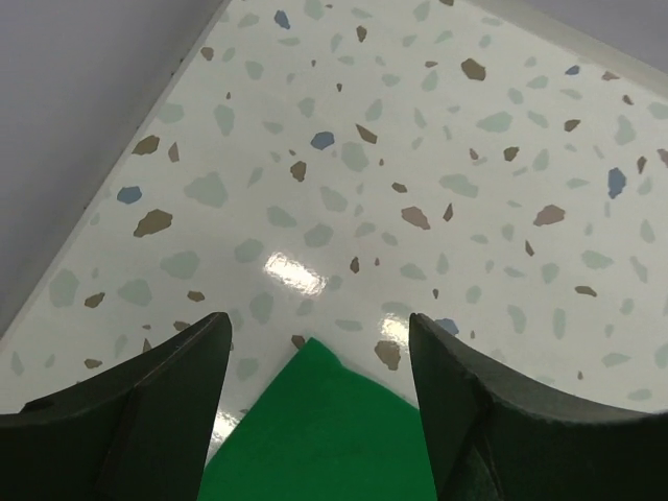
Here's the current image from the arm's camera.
<question>What's the distance from my viewpoint to the surface at (645, 187)? Roughly is fine.</question>
<answer>0.27 metres or so.</answer>
<question>What's the distance from my viewpoint to the surface at (146, 268)? Roughly is fine.</question>
<answer>0.26 metres or so.</answer>
<question>What's the distance from my viewpoint to the surface at (352, 122)? Roughly is fine.</question>
<answer>0.27 metres or so.</answer>
<question>What's the distance from my viewpoint to the surface at (291, 286)? Roughly is fine.</question>
<answer>0.26 metres or so.</answer>
